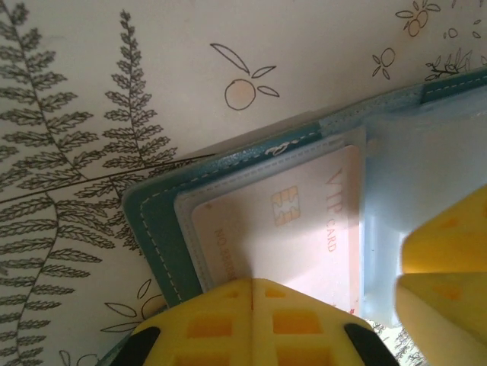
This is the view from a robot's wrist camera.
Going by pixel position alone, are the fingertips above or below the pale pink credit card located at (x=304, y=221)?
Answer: Below
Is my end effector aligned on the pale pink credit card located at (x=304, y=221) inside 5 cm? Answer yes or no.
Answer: Yes
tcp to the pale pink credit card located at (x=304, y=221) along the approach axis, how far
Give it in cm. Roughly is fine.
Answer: 1 cm
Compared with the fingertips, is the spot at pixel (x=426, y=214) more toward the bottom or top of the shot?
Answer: Top
